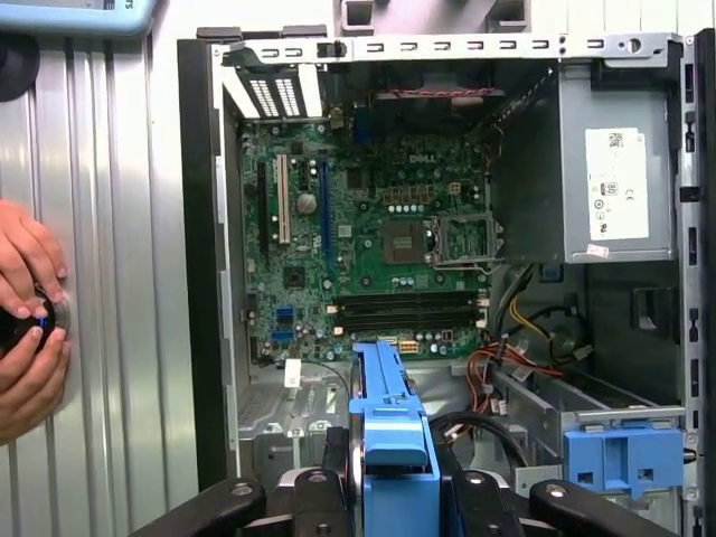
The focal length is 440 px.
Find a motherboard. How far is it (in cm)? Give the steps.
Pixel: (371, 245)
Edges: (245, 244), (494, 237)
Apparent size = √((494 − 245)² + (244 − 237)²) = 249 px
Actual size ≈ 24.5 cm
Depth = focal length × actual size ÷ apparent size = 440 × 24.5 ÷ 249 = 43.3 cm
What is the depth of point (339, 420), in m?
0.329
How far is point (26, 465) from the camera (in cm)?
45.6
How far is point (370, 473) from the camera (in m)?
0.119
